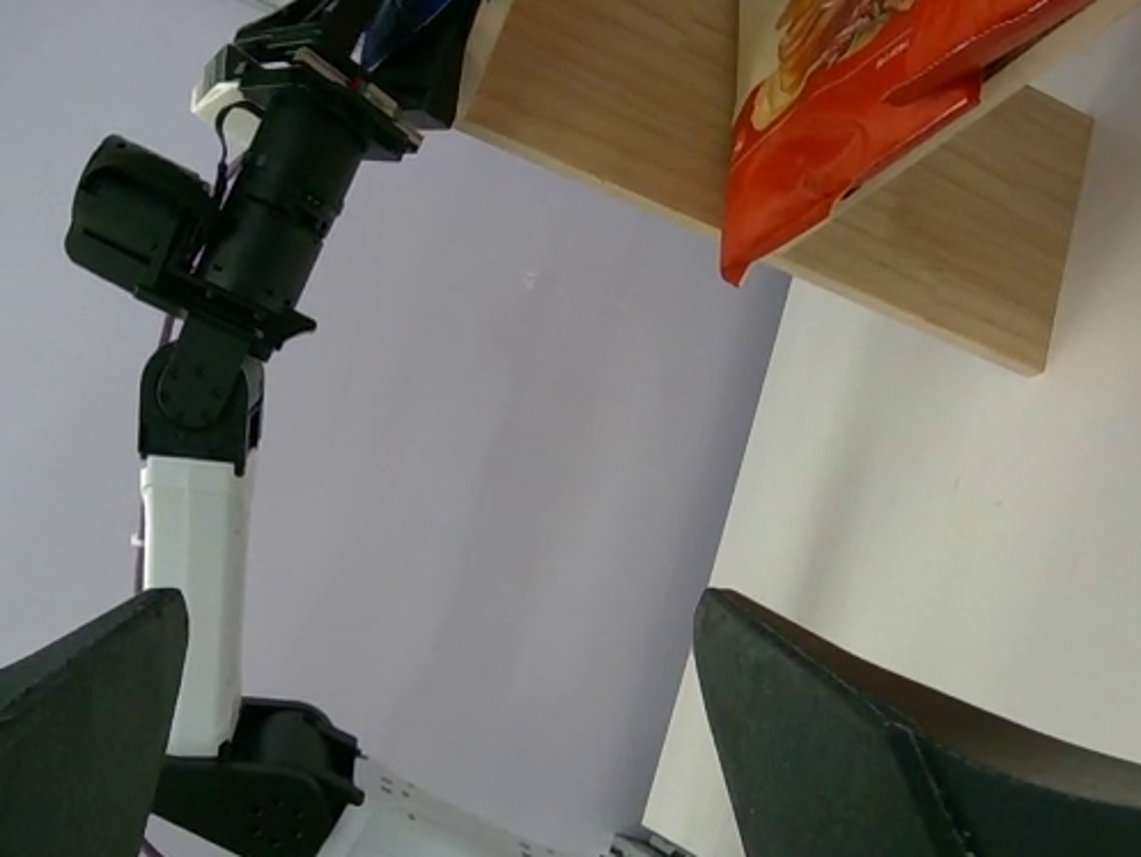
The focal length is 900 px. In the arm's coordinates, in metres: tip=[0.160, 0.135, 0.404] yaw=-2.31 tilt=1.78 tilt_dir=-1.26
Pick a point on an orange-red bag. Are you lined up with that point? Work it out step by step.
Orange-red bag: at (852, 63)
Spot straight below the gripper: right of the image
Error right in the image ≈ 0.190 m (measured parallel to the ground, though from here the point appears left of the landing spot)
Error up in the image ≈ 0.333 m
Image right, in the arm's axes = (cos(yaw), sin(yaw)) = (cos(-2.31), sin(-2.31)) = (-0.674, -0.739)
Image up, in the arm's axes = (-sin(yaw), cos(yaw)) = (0.739, -0.674)
Move = error right × image right + error up × image up = 0.190 × (-0.674, -0.739) + 0.333 × (0.739, -0.674) = (0.118, -0.365) m
Target = tip + move = (0.160, 0.135) + (0.118, -0.365) = (0.278, -0.230) m
Distance to move = √(0.118² + (-0.365)²) = 0.384 m
Lined up (within 0.02 m)? 0.384 ≥ 0.02, so no
